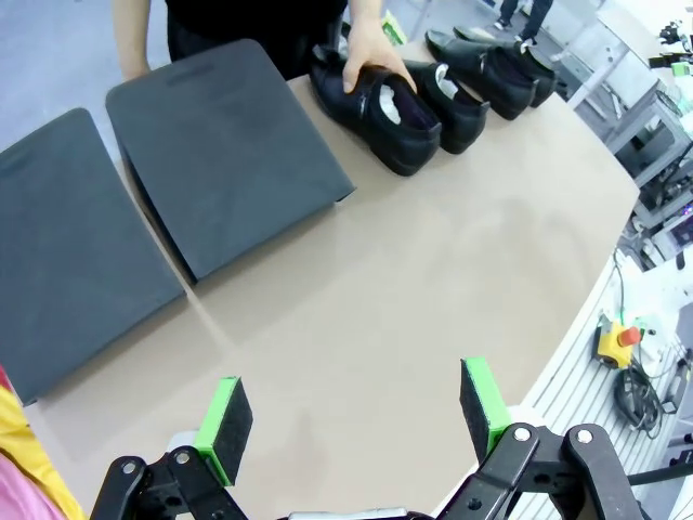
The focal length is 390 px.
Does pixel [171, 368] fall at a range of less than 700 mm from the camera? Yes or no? yes
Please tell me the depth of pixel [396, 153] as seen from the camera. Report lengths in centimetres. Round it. 51 cm
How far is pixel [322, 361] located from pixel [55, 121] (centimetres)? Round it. 41 cm
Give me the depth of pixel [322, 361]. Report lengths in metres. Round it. 0.43 m
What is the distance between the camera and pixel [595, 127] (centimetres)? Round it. 251 cm
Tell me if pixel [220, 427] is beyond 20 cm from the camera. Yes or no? no
